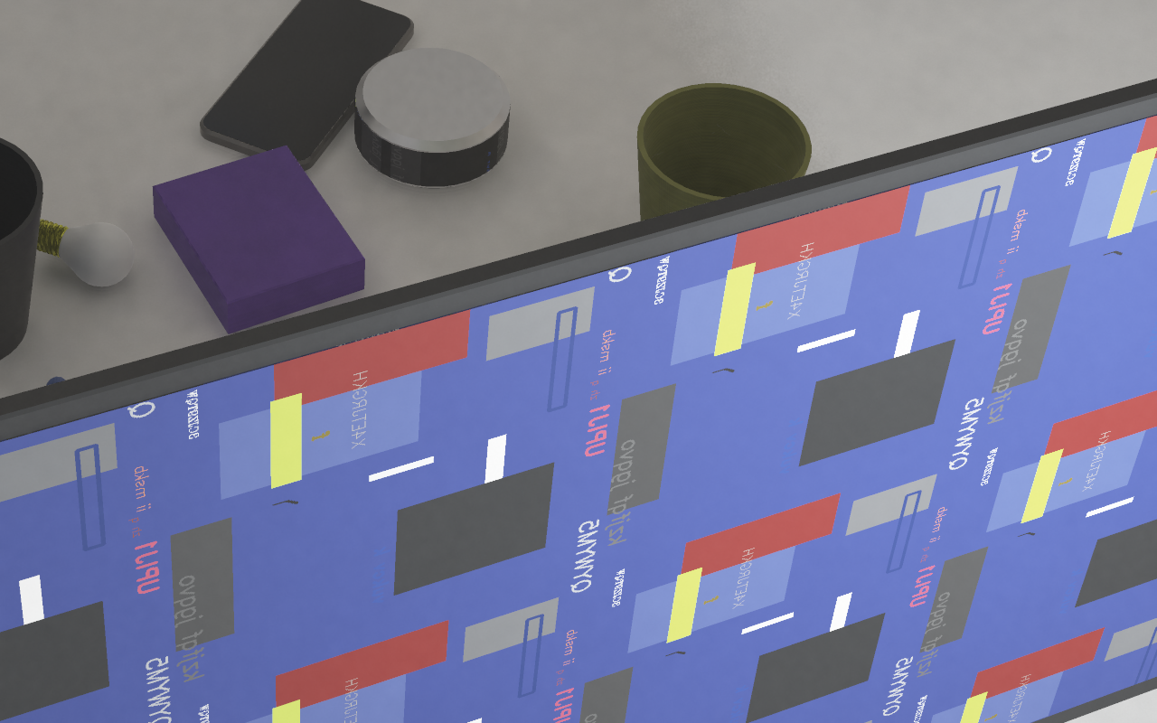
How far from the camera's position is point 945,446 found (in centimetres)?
97.6

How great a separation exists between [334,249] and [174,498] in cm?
62.6

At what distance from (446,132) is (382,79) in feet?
0.176

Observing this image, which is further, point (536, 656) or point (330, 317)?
point (536, 656)

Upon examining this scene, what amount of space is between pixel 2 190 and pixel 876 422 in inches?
23.42

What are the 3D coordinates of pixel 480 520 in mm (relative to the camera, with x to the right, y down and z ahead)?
(-32, 51, 883)

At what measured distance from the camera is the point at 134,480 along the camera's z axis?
0.794 meters

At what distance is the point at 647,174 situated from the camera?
4.500ft

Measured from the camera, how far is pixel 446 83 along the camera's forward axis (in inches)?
59.25

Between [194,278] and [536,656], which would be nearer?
[536,656]

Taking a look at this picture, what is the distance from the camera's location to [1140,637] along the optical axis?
1149mm

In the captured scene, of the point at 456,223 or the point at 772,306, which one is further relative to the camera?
the point at 456,223

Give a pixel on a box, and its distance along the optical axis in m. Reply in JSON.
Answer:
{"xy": [258, 239], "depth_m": 1.427}

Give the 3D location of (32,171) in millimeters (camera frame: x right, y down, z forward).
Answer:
(-269, -94, 1349)

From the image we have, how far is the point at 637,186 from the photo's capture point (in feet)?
4.959

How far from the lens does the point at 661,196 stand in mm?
1370

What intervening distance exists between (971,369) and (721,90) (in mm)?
489

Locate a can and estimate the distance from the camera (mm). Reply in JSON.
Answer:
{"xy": [431, 117], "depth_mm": 1485}

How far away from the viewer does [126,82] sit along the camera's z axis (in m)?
1.537
